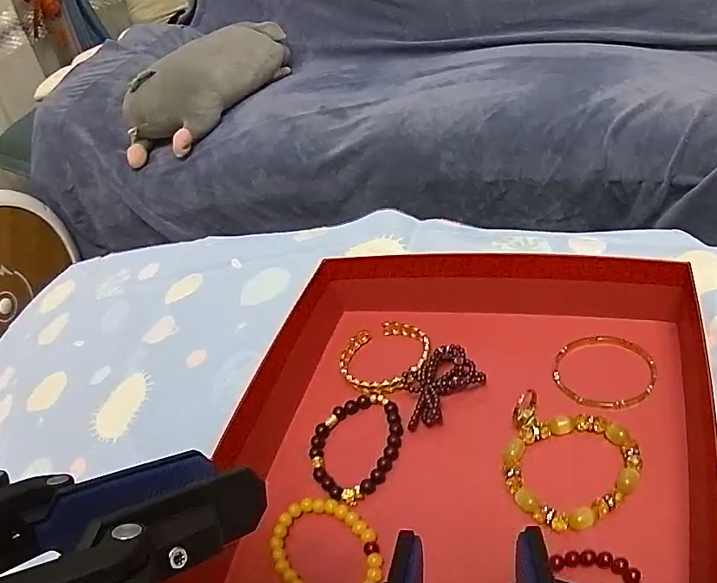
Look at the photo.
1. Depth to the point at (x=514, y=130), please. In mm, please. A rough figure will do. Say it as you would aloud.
seven hundred seventy-two millimetres
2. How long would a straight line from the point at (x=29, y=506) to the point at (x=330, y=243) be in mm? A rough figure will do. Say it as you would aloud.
three hundred eighty-eight millimetres
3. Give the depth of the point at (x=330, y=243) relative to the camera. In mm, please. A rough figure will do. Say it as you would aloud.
four hundred eighty-four millimetres
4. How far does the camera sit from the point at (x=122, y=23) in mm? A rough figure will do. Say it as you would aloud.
one thousand five hundred twenty-two millimetres
